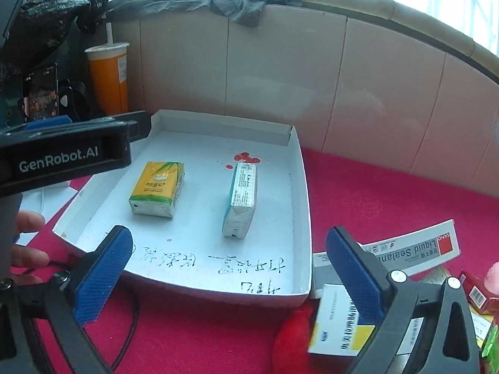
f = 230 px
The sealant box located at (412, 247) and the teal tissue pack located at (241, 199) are 182 mm apart.
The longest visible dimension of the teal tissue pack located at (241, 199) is 85 mm.
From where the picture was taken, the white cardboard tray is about 289 mm away.
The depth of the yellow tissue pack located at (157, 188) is 259 mm.
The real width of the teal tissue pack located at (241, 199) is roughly 27 mm.
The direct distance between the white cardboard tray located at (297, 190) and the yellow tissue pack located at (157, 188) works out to 173 mm.
